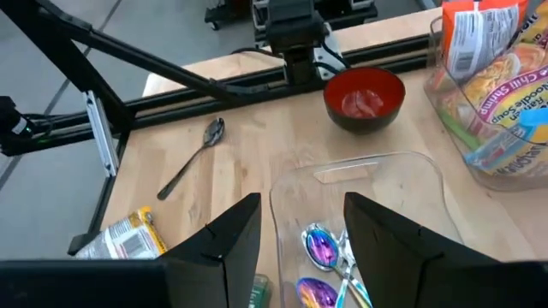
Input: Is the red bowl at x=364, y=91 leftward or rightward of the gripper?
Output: Right.
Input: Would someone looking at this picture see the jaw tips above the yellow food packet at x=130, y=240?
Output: Yes.
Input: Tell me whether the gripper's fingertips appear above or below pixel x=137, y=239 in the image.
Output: Above.
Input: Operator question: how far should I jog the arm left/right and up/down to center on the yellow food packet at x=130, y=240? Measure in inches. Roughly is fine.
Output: Left 8 inches, down 7 inches.
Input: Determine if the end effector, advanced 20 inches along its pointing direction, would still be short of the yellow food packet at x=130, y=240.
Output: No.
